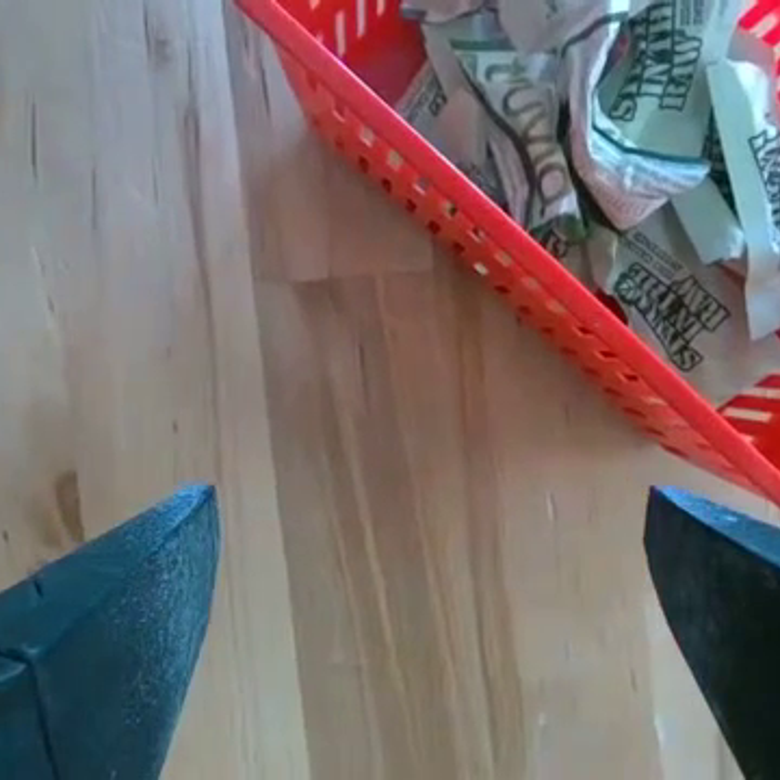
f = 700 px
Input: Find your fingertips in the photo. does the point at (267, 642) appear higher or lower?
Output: Lower.
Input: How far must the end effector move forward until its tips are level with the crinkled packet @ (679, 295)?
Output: 6.5 centimetres.
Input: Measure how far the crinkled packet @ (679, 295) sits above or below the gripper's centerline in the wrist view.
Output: Up: 2.0 centimetres.
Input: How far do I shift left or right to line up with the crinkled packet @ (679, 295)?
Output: Right: 6.0 centimetres.
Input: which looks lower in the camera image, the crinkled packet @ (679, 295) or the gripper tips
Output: The gripper tips.
